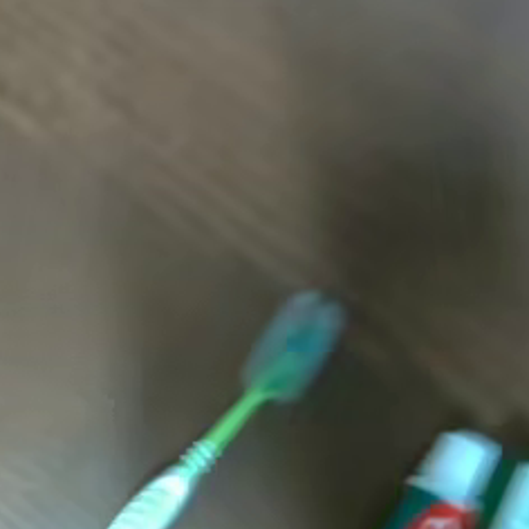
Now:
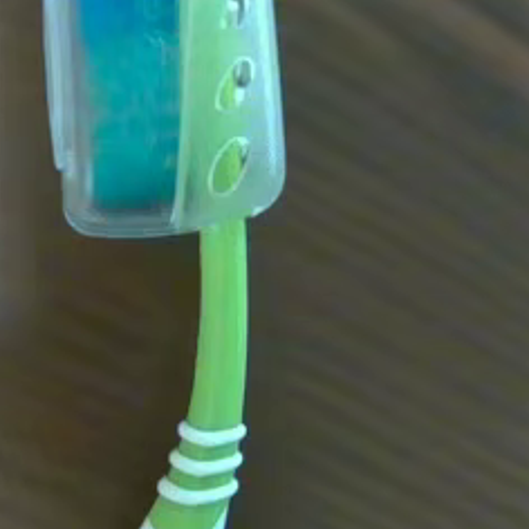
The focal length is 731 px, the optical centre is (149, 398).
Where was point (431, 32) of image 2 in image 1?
[219, 233]
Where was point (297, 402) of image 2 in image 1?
[153, 353]
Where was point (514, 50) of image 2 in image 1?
[251, 242]
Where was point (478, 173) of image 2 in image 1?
[233, 282]
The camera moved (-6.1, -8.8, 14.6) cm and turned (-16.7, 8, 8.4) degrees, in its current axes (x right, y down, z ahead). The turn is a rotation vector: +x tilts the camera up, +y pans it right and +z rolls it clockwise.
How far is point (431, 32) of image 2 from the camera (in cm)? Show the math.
In image 1: (219, 233)
Lens distortion: small
Without the rotation = (219, 233) rotated by (16.7, -8, -8.4) degrees = (74, -15)
Disparity in x = 74 - 431 = -357 px
Pixels from centre = 74 - 149 = -75 px
Depth = (focal length * move right - pixels from centre * move ahead) / disparity = (731 * (-6.1) - (-75) * 14.6) / (-357) = (-4459.1 - (-1095)) / (-357) = -3364.1 / (-357) = 9.4 cm
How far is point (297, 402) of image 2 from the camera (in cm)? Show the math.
In image 1: (153, 353)
Lens distortion: small
Without the rotation = (153, 353) rotated by (16.7, -8, -8.4) degrees = (23, 135)
Disparity in x = 23 - 297 = -274 px
Pixels from centre = 23 - 149 = -126 px
Depth = (focal length * move right - pixels from centre * move ahead) / disparity = (731 * (-6.1) - (-126) * 14.6) / (-274) = (-4459.1 - (-1839.6)) / (-274) = -2619.5 / (-274) = 9.6 cm
